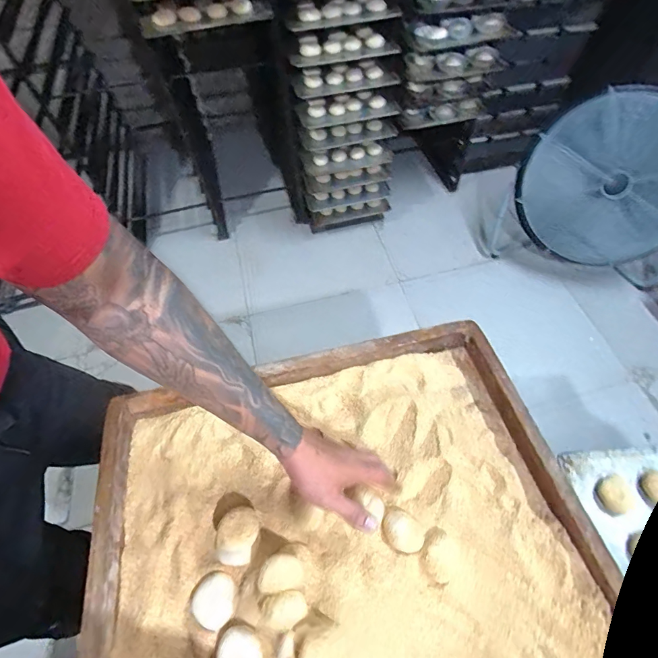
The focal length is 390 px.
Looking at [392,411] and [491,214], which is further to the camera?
[491,214]

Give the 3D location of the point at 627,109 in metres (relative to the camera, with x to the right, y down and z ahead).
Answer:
(0.781, -0.574, 1.023)

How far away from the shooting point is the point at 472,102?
1289mm

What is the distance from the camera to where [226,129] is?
2.038 m

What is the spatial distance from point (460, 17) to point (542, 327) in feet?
3.143

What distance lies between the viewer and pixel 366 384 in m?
0.623

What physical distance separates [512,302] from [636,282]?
36.9 centimetres

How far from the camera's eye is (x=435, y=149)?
166.3 centimetres

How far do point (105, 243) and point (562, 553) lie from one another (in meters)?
0.588

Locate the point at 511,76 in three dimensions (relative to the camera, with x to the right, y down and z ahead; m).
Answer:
(0.609, -0.844, 1.306)

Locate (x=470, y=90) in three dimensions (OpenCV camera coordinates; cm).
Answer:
(45.1, -76.4, 124.9)

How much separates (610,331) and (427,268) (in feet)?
2.056

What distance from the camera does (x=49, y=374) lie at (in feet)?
1.975

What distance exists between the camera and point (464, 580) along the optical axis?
1.541 feet

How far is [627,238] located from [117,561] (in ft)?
5.075

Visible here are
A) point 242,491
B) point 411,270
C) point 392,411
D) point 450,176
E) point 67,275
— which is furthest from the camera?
point 450,176

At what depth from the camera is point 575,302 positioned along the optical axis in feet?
4.355

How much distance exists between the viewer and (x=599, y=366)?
1.203 meters

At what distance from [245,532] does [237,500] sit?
0.193 ft

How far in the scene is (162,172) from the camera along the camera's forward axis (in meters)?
1.850

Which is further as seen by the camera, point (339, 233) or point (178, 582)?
point (339, 233)

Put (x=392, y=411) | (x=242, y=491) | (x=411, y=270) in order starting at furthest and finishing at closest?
(x=411, y=270) > (x=392, y=411) > (x=242, y=491)
